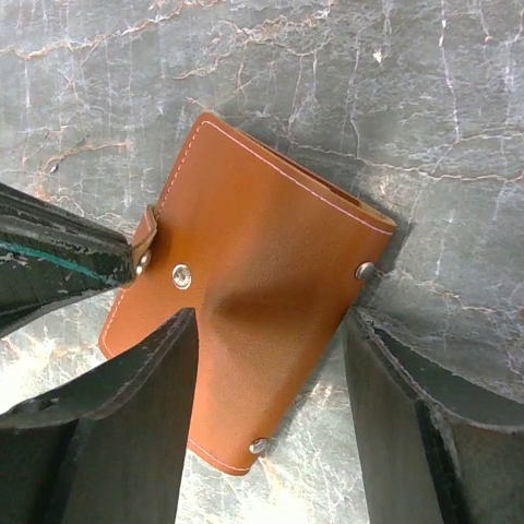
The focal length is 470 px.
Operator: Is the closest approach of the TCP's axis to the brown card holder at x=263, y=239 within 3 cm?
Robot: yes
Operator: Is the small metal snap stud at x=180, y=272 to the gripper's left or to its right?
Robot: left
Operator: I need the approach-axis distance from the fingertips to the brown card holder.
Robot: 2 cm
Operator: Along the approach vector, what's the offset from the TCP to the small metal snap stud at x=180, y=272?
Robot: 2 cm
